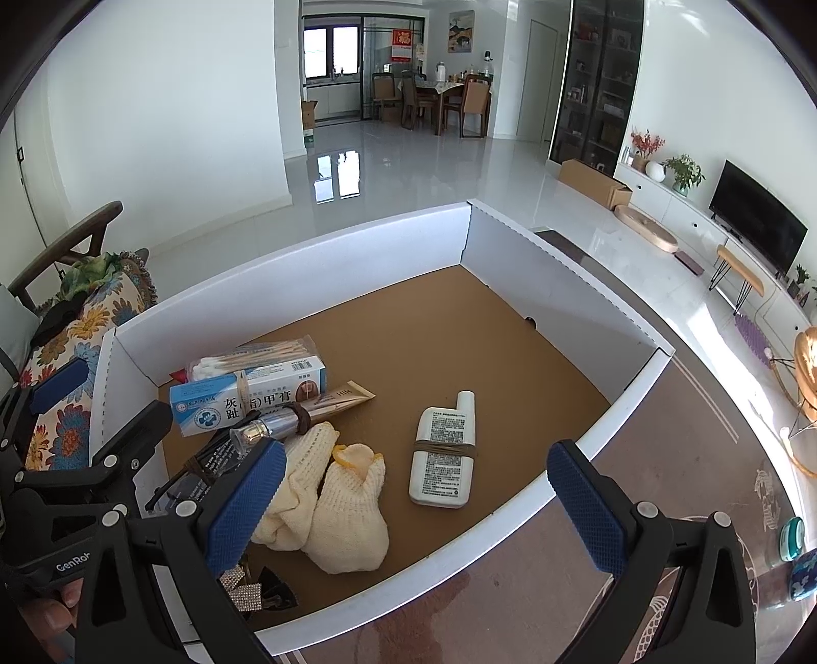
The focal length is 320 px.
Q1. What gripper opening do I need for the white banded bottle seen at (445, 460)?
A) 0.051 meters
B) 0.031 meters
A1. A)

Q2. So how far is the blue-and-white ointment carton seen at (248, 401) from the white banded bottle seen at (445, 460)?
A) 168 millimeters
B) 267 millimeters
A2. A)

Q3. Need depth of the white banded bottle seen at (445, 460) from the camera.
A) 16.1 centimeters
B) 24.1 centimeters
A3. B)

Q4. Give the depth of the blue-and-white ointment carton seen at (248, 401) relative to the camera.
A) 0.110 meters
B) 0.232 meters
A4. B)

